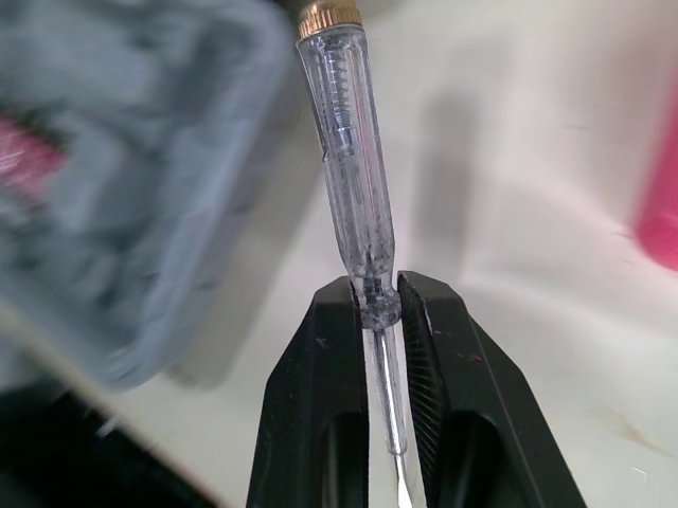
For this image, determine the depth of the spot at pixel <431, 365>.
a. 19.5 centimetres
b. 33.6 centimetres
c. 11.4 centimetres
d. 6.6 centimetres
d
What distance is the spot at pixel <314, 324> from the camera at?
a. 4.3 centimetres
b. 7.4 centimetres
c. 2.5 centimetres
b
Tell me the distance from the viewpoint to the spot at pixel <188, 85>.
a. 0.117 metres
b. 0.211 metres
a
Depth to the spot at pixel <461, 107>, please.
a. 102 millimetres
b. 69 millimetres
a
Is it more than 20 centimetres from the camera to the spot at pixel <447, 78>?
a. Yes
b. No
b
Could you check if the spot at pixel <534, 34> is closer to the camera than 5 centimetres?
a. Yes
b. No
b
